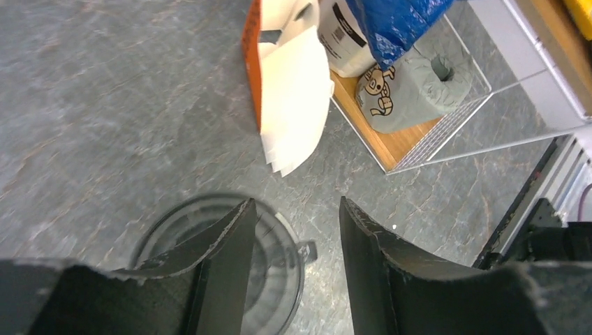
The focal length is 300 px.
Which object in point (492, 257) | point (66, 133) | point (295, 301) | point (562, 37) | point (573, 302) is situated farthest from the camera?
point (492, 257)

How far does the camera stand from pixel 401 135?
465 mm

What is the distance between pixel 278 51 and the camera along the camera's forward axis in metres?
0.35

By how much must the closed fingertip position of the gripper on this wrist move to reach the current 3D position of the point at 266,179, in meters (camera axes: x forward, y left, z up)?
(0.233, 0.042, 0.005)

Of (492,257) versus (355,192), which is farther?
(492,257)

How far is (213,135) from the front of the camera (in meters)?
0.37

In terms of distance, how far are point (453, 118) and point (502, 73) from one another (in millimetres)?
207

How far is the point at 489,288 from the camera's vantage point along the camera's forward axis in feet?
0.12

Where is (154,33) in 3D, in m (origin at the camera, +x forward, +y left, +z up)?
(0.359, 0.175, 0.161)

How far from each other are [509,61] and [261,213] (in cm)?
70.4

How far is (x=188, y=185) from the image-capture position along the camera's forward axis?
0.34 meters

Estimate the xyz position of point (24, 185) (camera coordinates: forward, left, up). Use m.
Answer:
(0.287, 0.265, -0.017)

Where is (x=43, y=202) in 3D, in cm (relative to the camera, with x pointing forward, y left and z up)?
(29.0, 25.0, -3.4)

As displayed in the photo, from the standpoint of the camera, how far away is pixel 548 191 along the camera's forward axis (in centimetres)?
60.7

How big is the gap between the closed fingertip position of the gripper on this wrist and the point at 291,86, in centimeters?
21.0

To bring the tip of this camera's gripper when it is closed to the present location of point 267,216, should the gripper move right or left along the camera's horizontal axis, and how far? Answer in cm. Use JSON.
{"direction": "left", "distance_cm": 2.1}

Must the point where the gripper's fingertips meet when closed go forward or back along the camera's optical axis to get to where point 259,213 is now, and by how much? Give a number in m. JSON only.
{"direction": "forward", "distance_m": 0.049}

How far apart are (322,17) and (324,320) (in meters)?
0.38

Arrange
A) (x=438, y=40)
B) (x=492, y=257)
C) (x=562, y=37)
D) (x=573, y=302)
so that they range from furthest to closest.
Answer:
1. (x=492, y=257)
2. (x=438, y=40)
3. (x=562, y=37)
4. (x=573, y=302)

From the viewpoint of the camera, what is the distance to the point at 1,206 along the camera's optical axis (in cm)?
27.8

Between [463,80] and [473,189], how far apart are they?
23.2 centimetres

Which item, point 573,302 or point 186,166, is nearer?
point 573,302

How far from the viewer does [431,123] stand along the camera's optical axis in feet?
1.63

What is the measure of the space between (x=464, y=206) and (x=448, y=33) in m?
0.28

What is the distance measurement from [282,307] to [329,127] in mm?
285

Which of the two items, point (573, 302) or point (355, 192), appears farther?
point (355, 192)

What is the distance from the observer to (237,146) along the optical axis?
37.5cm
